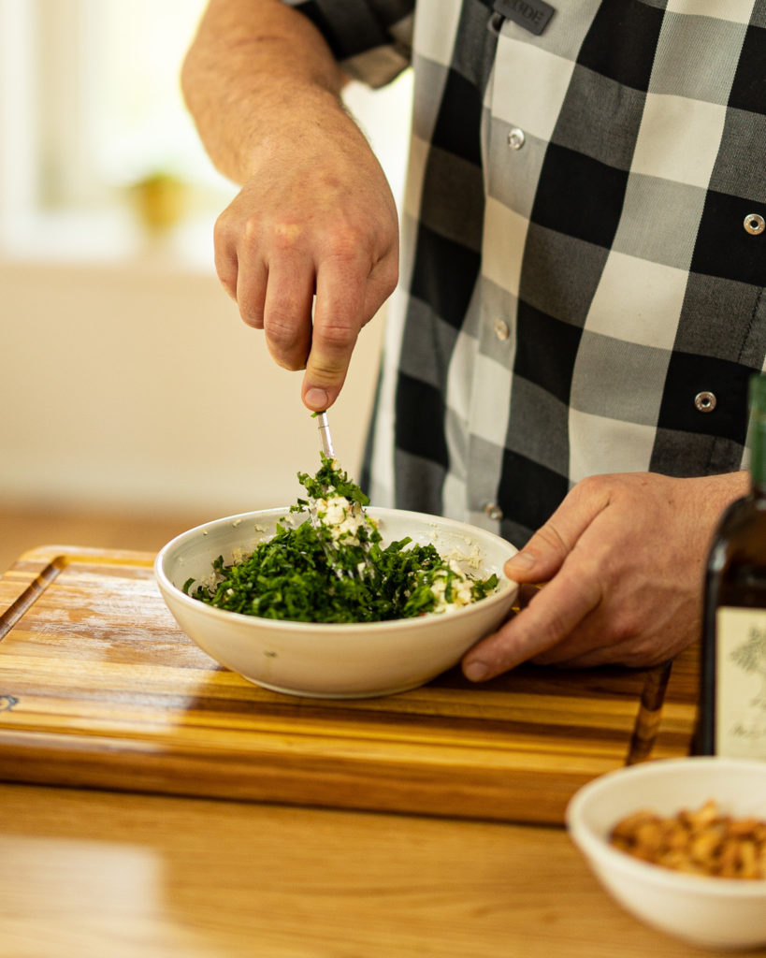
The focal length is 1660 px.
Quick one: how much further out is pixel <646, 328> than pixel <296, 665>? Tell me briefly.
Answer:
The range offset of pixel <646, 328> beyond pixel <296, 665> is 25.8 cm.
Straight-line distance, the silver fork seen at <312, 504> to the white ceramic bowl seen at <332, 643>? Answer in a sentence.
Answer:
In the real scene, the silver fork seen at <312, 504> and the white ceramic bowl seen at <332, 643> are separated by 14.2 cm, point to point.
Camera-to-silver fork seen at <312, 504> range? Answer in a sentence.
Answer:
The silver fork seen at <312, 504> has a depth from the camera of 98.7 cm.
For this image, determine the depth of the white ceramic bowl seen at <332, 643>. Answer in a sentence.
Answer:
The camera is separated from the white ceramic bowl seen at <332, 643> by 86.5 cm.
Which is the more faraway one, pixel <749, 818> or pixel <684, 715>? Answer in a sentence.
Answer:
As for pixel <749, 818> and pixel <684, 715>, the farther away is pixel <684, 715>.
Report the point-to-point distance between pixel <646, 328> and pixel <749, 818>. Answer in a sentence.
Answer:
The segment joining pixel <646, 328> and pixel <749, 818> has a length of 46.0 cm.
